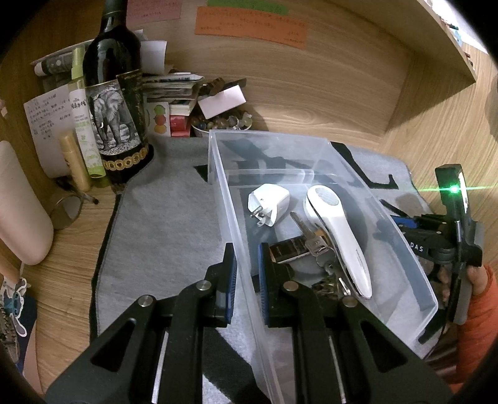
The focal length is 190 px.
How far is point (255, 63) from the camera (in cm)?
29.4
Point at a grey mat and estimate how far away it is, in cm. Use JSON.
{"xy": [162, 223], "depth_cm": 19.7}
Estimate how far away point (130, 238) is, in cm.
17.6
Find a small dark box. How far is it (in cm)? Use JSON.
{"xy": [288, 248], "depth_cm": 18.7}
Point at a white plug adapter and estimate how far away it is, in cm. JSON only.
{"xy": [270, 204], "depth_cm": 19.4}
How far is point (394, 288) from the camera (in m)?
0.148
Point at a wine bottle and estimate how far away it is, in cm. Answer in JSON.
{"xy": [116, 101], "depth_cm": 13.9}
